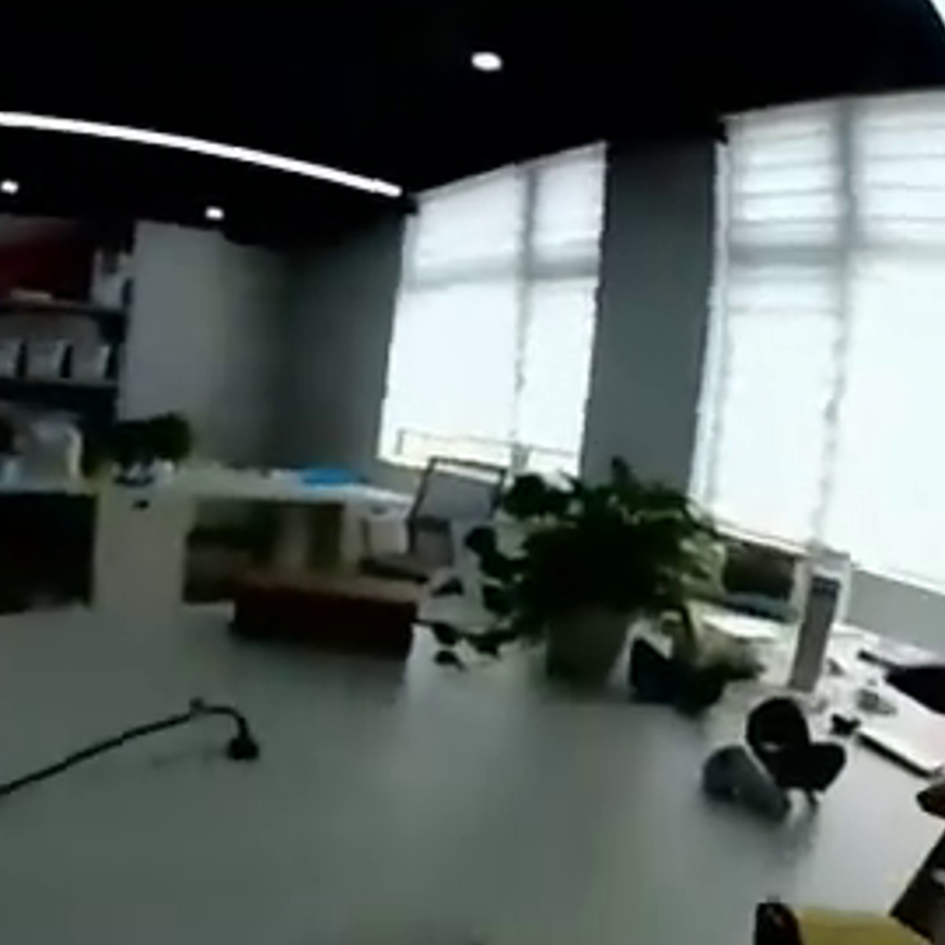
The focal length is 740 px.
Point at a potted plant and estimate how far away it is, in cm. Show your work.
Position in the image: (586, 558)
Endpoints: (472, 535), (689, 605)
Size in the image = sqrt((689 - 472)^2 + (605 - 535)^2) = 228 px
Actual size: about 38.5 cm
Distance from the camera = focal length * actual size / size in the image = 740 * 38.5 / 228 = 125.0 cm
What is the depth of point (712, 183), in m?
2.637
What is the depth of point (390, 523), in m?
3.881
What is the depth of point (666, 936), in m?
0.525
